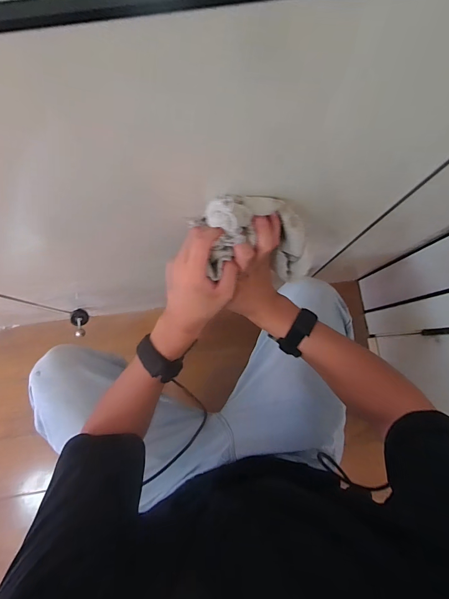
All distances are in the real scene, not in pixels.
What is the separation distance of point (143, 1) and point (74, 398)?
547 mm

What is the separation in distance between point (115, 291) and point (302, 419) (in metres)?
0.511

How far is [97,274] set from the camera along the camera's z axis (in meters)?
0.761

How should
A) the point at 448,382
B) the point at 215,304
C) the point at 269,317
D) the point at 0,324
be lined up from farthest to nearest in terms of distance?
the point at 0,324 > the point at 448,382 > the point at 269,317 > the point at 215,304

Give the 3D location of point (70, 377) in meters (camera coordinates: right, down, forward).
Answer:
(-0.257, 0.130, 0.545)

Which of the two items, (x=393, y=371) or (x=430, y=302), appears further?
(x=430, y=302)

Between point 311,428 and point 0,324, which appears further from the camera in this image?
point 0,324

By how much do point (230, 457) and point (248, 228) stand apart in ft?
1.184

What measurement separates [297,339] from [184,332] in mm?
144

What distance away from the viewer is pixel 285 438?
1.716 ft

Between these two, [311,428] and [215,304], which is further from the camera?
[311,428]

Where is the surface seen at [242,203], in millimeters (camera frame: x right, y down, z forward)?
(18, -94, 321)

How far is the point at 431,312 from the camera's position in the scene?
0.644m

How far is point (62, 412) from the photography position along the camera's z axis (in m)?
0.540

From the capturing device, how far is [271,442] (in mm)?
522

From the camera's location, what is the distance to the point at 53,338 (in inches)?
38.23

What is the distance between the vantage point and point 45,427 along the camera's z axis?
0.537 metres

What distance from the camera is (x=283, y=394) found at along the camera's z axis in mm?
554

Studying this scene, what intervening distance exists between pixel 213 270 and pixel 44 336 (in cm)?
80.2

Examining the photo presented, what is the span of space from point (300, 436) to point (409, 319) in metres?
0.393

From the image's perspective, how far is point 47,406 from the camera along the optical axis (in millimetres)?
535

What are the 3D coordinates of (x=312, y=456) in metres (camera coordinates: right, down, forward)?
(0.139, 0.247, 0.517)

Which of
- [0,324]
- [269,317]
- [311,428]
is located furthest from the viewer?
[0,324]
